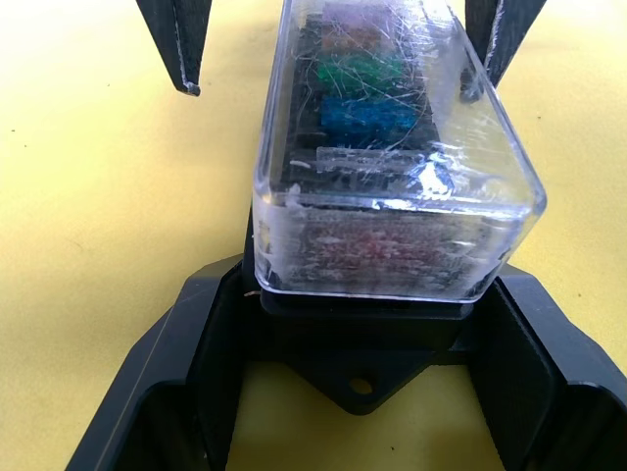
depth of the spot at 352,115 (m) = 0.07
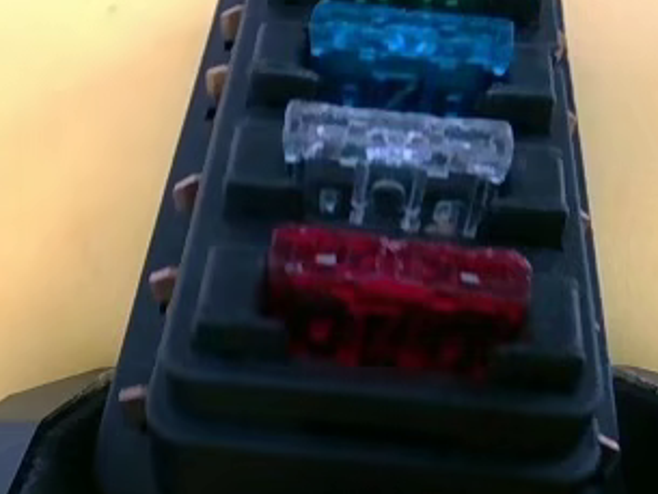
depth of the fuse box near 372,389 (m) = 0.07
